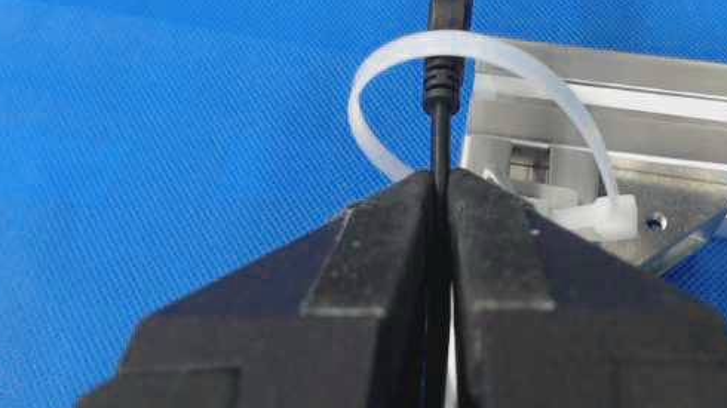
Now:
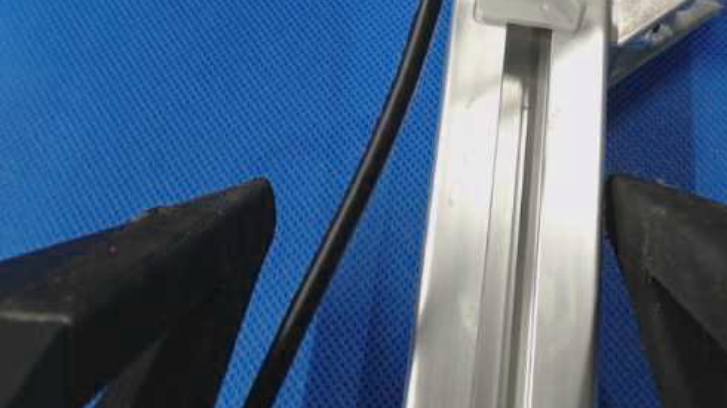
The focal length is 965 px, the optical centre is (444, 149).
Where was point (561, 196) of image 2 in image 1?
out of view
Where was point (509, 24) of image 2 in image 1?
hidden
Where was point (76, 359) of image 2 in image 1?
on the gripper
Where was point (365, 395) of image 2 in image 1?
out of view
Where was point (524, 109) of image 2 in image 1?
hidden
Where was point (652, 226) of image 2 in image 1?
on the gripper
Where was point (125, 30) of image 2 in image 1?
[133, 246]
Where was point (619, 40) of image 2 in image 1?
hidden
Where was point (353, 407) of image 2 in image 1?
out of view
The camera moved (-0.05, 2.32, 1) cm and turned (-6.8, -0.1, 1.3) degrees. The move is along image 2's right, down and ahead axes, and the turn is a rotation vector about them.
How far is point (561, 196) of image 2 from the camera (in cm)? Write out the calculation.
In image 1: out of view, so can't triangulate
Estimated depth: about 15.8 cm
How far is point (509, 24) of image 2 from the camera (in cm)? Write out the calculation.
In image 1: hidden, so can't triangulate
Estimated depth: about 17.3 cm
